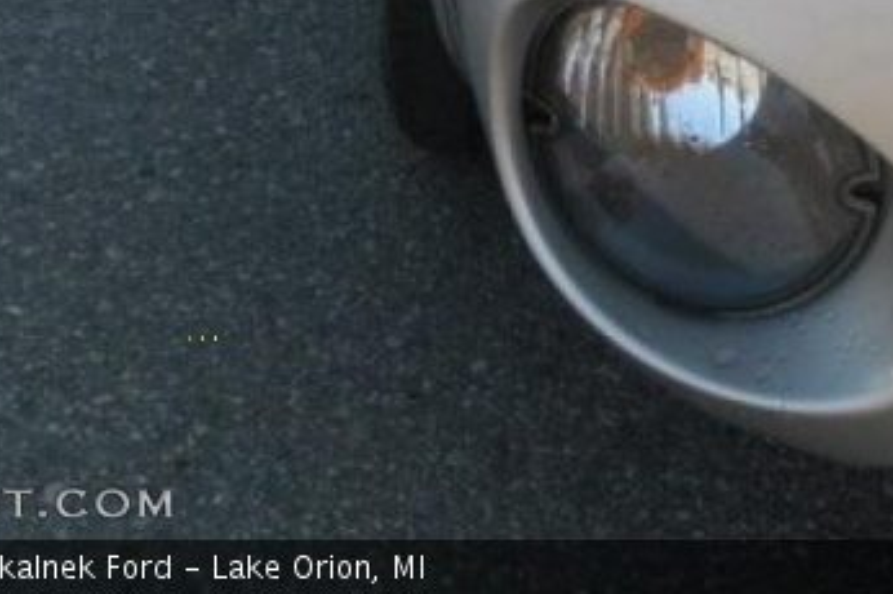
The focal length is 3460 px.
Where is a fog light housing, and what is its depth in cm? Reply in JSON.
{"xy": [695, 163], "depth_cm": 144.6}
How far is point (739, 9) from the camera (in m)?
1.346
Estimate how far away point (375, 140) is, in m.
2.059
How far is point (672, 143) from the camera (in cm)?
144.8
